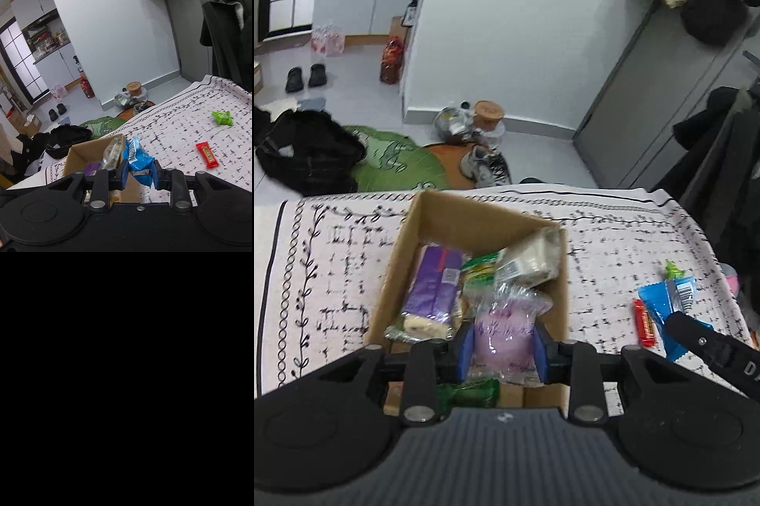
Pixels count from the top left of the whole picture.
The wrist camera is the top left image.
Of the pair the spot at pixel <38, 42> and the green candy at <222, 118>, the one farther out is the spot at pixel <38, 42>.
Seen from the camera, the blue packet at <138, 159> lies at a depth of 5.1 inches.
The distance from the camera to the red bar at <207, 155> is 10.9 inches.
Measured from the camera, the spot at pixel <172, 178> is 3.2 inches away.
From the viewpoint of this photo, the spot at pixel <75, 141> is 41.4 inches away.
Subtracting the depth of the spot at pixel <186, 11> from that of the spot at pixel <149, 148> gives -16.9 inches.
